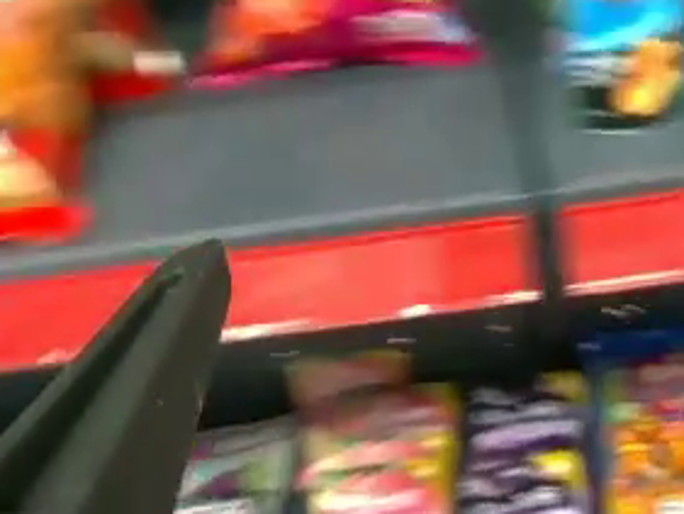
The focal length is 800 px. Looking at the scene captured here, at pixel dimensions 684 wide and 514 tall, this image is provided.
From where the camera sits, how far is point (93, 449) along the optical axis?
90 millimetres

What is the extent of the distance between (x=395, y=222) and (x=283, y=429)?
0.525 meters

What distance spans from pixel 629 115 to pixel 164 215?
8.93 inches

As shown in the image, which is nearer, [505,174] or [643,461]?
[505,174]

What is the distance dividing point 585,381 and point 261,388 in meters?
0.343

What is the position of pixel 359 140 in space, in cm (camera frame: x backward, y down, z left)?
(-41.8, -6.0, -1.1)

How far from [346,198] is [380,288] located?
47 mm

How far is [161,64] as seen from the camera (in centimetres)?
54.1

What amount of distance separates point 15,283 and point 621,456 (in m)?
0.503

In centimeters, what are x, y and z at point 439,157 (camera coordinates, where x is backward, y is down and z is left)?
(-38.3, -4.8, -4.8)

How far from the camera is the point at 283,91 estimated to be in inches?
19.54

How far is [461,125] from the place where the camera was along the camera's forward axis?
0.407 meters

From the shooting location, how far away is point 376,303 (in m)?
0.353

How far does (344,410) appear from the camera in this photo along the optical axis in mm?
820

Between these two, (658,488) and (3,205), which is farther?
(658,488)

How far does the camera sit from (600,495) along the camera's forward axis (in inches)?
25.78

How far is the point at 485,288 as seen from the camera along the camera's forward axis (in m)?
0.343

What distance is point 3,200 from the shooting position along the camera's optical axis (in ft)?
1.336

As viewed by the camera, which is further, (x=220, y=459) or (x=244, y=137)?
(x=220, y=459)

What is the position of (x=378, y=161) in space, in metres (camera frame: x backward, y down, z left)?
(-0.392, -0.046, -0.019)

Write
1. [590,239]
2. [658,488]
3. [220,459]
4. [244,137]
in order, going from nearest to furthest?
1. [590,239]
2. [244,137]
3. [658,488]
4. [220,459]

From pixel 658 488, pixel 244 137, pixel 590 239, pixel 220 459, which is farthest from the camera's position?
pixel 220 459

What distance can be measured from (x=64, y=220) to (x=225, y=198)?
7.6 centimetres
